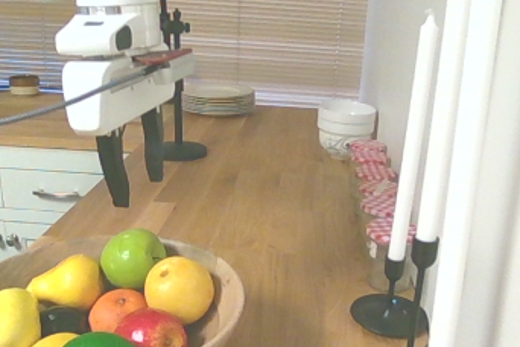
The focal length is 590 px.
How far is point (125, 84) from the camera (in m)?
0.637
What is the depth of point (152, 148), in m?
0.739
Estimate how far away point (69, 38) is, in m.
0.581
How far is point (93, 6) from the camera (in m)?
0.609
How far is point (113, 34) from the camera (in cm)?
58.0
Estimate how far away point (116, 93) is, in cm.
61.9
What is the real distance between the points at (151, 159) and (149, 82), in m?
0.103
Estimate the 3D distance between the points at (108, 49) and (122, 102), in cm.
7.2
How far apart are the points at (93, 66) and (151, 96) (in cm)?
12.3
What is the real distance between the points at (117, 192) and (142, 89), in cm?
12.1
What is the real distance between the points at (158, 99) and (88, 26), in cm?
14.5
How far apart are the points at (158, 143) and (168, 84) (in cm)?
7.5
